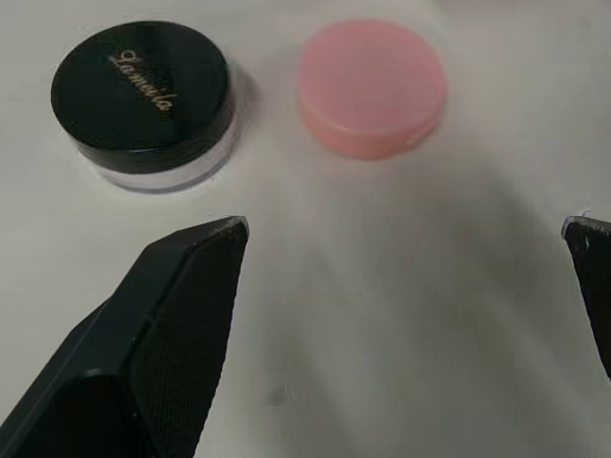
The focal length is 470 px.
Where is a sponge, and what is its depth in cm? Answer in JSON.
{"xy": [370, 87], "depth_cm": 17.2}
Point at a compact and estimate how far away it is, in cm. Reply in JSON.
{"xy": [144, 87], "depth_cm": 14.7}
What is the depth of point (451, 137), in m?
0.18
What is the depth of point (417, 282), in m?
0.15
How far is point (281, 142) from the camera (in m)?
0.17
